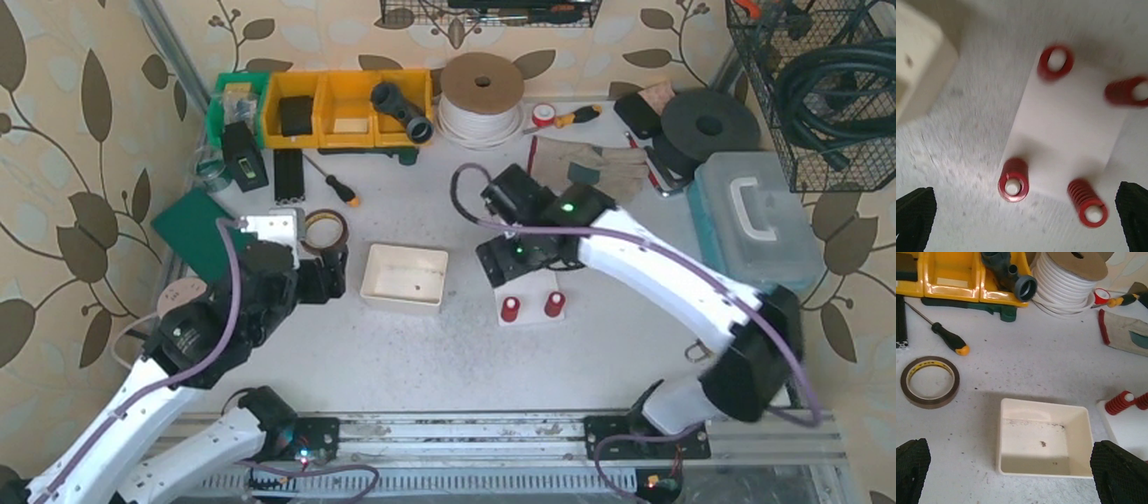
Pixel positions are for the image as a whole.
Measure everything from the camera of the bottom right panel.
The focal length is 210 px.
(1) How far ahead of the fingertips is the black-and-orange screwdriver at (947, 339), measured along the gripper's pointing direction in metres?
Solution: about 0.332 m
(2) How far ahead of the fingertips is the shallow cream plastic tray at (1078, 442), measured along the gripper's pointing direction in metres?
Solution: about 0.204 m
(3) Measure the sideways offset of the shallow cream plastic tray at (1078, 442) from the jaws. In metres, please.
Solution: 0.115 m right
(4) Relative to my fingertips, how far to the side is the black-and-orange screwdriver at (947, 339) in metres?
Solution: 0.131 m left
